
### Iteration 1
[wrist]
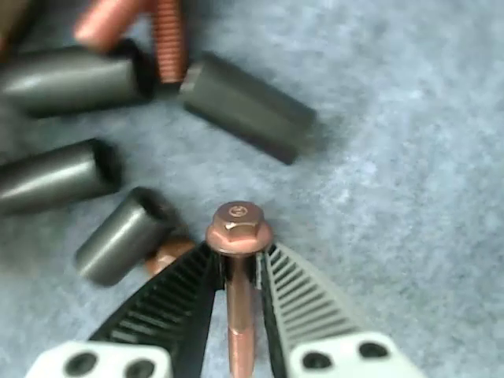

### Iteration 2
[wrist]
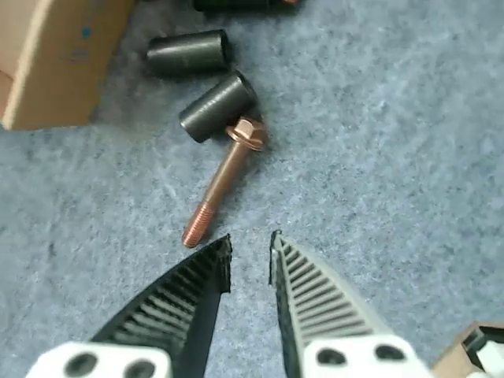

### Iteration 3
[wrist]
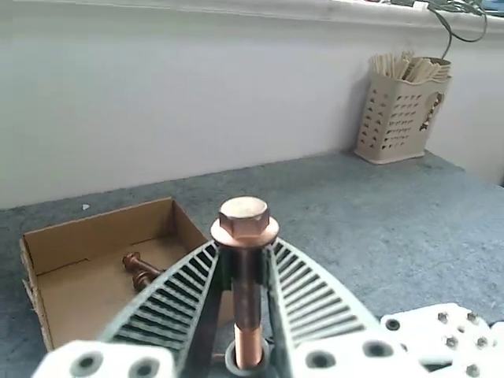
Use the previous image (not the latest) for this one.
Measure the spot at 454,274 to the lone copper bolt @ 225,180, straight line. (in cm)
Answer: 12 cm.
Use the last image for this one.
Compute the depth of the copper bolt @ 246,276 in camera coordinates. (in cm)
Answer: 12 cm.
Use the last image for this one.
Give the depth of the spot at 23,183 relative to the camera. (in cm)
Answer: 45 cm.
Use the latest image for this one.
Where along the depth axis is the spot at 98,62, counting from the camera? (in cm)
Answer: 42 cm.
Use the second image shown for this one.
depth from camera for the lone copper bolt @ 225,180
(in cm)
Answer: 17 cm.
